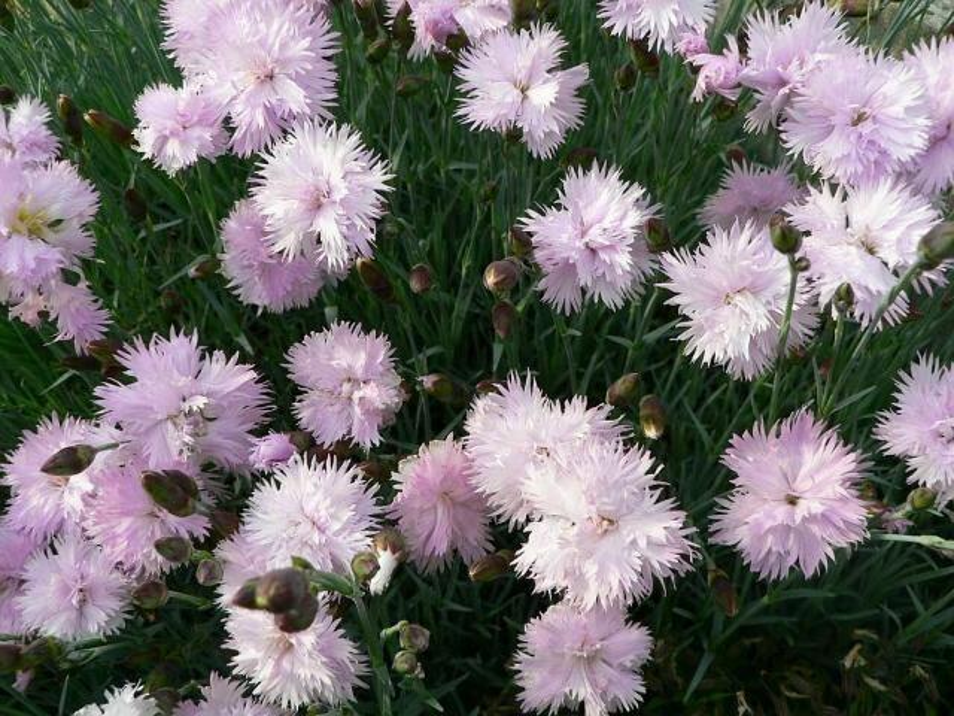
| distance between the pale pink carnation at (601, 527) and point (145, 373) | 0.131 metres. |
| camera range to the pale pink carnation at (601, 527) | 0.369 metres. |
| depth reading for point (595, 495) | 0.366 metres. |
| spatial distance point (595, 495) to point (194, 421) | 0.112 metres. |
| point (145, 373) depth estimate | 0.409 metres. |
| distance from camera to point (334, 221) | 0.418 metres. |
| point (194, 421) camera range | 0.406 metres. |
